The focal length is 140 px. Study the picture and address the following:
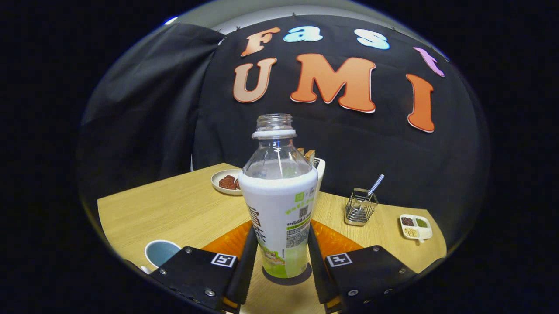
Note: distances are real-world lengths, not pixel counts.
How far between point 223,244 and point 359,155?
51.4 cm

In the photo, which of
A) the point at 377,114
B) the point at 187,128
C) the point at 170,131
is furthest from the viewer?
the point at 187,128

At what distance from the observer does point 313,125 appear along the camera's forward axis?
524 millimetres

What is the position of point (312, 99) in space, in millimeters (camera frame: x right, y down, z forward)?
(115, -277, 494)

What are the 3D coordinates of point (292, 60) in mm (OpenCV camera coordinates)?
(45, -533, 489)

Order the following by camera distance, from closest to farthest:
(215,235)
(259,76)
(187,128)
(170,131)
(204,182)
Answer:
1. (215,235)
2. (204,182)
3. (259,76)
4. (170,131)
5. (187,128)

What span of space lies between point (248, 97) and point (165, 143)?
630 millimetres

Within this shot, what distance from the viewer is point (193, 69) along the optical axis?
676mm

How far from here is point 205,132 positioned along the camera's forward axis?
84.4 centimetres

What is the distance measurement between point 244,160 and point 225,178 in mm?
238

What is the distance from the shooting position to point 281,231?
0.092 meters

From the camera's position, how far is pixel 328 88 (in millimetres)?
454

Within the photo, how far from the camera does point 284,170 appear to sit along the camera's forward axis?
0.084 meters

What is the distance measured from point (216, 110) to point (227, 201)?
0.686m

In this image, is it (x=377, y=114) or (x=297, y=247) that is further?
(x=377, y=114)

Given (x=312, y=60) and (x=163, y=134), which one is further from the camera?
(x=163, y=134)

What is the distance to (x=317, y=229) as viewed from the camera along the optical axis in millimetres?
118

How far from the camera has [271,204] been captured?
0.270 feet

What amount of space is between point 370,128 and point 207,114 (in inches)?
37.86

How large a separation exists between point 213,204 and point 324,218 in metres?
0.322

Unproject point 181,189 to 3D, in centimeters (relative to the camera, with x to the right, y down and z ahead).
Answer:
(-36.9, 11.2, 41.6)

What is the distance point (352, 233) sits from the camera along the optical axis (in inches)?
11.57

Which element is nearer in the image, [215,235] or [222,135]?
[215,235]
